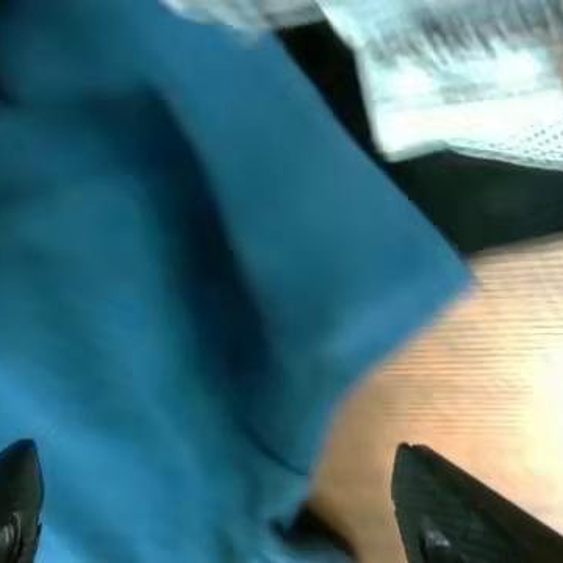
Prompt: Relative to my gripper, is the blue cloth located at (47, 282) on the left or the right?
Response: Going by the photo, left.

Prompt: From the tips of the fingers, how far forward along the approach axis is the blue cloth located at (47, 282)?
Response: Looks like 2.6 in.

